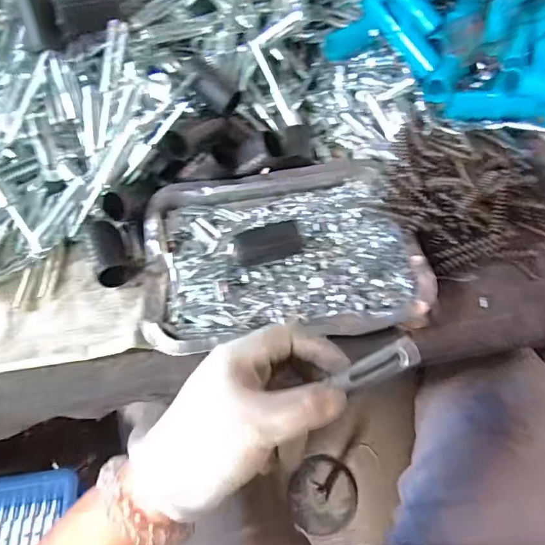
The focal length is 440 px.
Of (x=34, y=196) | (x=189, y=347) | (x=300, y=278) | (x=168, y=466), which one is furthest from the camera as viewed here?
(x=34, y=196)

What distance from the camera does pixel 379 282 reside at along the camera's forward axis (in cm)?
40.0

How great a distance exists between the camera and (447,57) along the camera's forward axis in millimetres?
511

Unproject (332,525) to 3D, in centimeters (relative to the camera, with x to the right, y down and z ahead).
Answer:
(10.9, 45.6, 80.6)

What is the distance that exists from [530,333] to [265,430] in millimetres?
284

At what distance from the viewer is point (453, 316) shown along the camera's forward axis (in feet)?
1.293

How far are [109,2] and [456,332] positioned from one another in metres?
0.487

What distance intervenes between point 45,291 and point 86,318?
0.055 meters

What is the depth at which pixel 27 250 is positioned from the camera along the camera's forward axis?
0.448m

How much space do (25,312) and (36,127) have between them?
0.186 meters

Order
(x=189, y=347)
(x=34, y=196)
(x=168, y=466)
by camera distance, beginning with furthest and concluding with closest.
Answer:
1. (x=34, y=196)
2. (x=189, y=347)
3. (x=168, y=466)

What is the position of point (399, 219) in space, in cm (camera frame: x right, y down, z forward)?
(12.2, -5.0, 41.5)

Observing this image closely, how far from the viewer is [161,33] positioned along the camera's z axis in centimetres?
47.7

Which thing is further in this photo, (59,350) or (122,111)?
(122,111)

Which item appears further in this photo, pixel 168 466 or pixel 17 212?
pixel 17 212

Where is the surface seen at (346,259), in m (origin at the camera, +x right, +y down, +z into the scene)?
(0.071, -0.012, 0.416)

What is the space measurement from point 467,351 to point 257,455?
23.3cm

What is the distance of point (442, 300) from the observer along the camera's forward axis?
15.52 inches

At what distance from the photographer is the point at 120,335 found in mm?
395

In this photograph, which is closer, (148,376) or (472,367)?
(148,376)

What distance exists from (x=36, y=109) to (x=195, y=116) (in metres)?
0.167

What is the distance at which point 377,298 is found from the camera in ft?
1.261

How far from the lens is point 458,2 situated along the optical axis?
0.522 m
